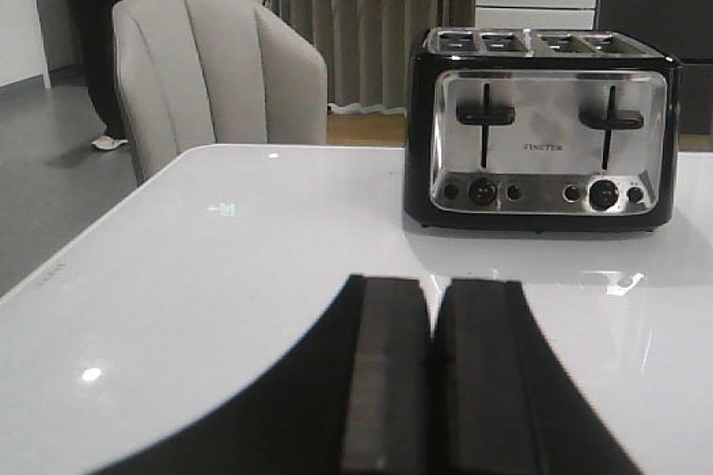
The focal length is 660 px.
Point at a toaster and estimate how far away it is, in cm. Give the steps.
Position in the image: (541, 129)
Edge pixels: (409, 126), (675, 134)
Apparent size = √((675 − 409)² + (134 − 126)²) = 266 px
Actual size ≈ 24.8 cm
Distance = focal length × actual size / apparent size = 660 × 24.8 / 266 = 61.5 cm
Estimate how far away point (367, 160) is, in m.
0.872
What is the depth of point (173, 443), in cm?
7.0
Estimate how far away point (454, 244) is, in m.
0.636
